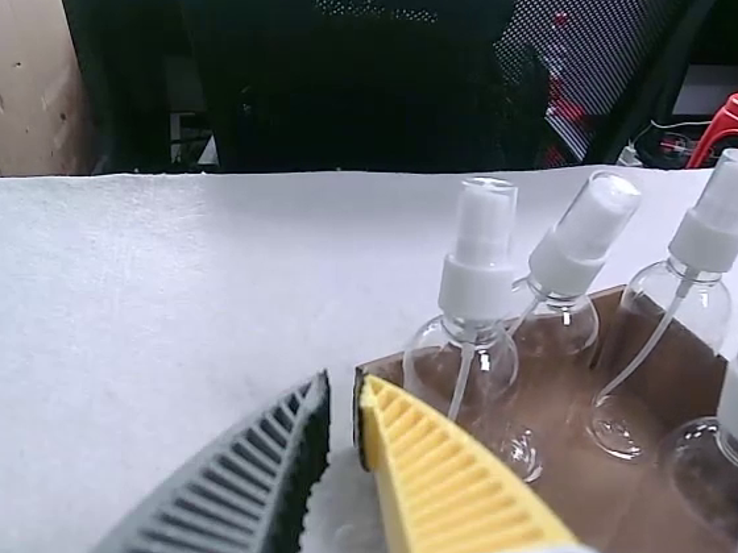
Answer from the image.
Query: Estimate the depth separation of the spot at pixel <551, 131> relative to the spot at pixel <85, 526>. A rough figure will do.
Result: About 0.35 metres.
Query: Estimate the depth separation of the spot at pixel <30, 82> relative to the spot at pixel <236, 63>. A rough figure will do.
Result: About 0.55 metres.
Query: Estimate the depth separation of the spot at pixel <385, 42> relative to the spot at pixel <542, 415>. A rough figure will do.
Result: About 0.22 metres.
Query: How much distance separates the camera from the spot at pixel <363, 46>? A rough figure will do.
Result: About 0.53 metres.
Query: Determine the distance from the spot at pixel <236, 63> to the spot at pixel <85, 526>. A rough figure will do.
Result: About 0.43 metres.
